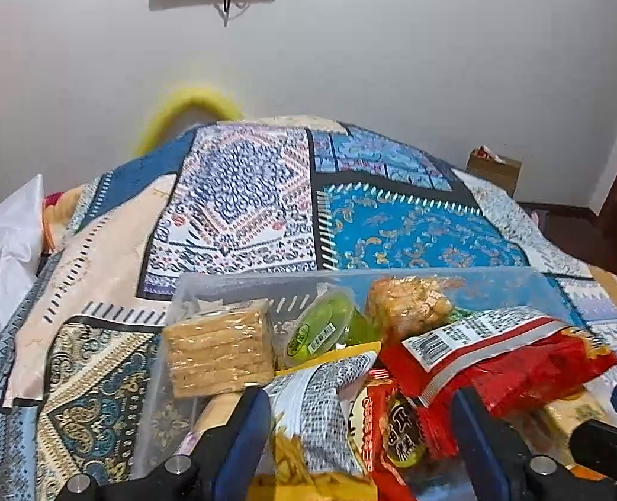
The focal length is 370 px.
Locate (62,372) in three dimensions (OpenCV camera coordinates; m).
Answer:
(-0.210, 0.090, 0.241)

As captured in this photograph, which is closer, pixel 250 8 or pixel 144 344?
pixel 144 344

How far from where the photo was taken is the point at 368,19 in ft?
3.515

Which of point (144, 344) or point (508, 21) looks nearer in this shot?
point (144, 344)

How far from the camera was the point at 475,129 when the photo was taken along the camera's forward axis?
138.0cm

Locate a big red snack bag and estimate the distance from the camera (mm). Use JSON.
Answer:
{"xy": [504, 368], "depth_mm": 147}

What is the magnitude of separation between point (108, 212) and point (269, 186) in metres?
0.236

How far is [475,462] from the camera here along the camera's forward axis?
0.251 feet

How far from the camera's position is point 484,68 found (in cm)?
120.8

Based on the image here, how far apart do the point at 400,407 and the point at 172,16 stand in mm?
1281

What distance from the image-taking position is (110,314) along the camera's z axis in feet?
0.932

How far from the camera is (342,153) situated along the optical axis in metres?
0.475

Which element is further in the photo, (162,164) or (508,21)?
(508,21)

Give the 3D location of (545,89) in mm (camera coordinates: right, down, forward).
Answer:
(1008, -770, 1269)

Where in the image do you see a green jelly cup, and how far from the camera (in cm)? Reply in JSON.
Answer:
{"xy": [323, 327], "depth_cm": 20.0}

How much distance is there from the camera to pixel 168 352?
169mm

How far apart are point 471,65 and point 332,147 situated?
1100mm

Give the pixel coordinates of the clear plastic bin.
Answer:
(166,421)

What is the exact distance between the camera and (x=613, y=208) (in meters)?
1.543

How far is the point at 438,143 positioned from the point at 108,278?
139.2cm

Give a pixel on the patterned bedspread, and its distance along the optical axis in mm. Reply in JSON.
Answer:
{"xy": [244, 201], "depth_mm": 403}
